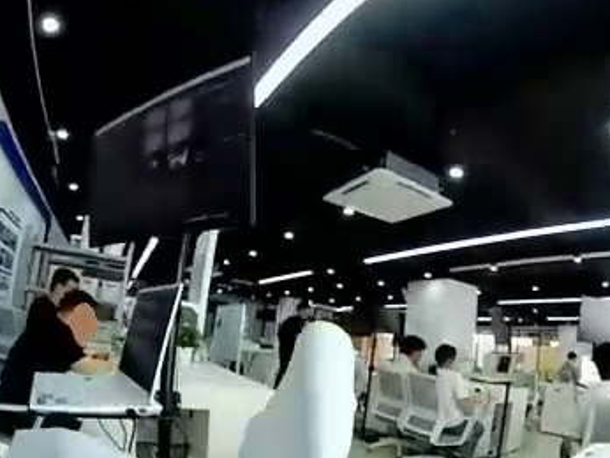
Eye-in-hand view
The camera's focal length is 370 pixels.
What's the depth to pixel column 214, row 370? Answer in meters. Leave out the unit.
Answer: 2.65
What's the depth to pixel column 325, row 37? Answer in meters. Leave out the unit.
Answer: 1.80
What's the depth to pixel column 74, row 185? Answer in meters. Leave out the unit.
Answer: 4.35
What's the depth to pixel column 316, row 62? Answer in meters. Leave out the unit.
Answer: 2.48
What's the depth to pixel column 466, row 388? Answer in meters. Leave out the unit.
Answer: 2.78
What's the depth to pixel column 281, row 23? Answer in meters. Leave out the unit.
Answer: 2.15
Say the depth of pixel column 579, row 221. Answer in meters. Leave out the unit.
Answer: 3.30
What's the spatial distance between pixel column 466, row 388 and pixel column 74, row 185? Answer in meters. Leave out the unit.
Answer: 5.21
